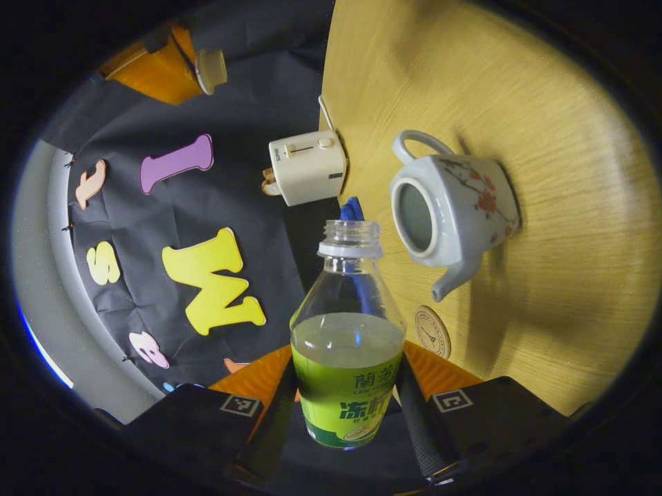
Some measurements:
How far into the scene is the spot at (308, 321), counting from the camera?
It's roughly 0.096 metres from the lens.

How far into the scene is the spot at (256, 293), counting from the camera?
It's roughly 0.580 metres from the lens.

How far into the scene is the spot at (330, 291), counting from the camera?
It's roughly 0.098 metres from the lens.

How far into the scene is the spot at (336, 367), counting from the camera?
It's roughly 0.084 metres from the lens.

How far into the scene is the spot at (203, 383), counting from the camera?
It's roughly 0.602 metres from the lens.

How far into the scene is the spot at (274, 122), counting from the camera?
It's roughly 0.591 metres from the lens.

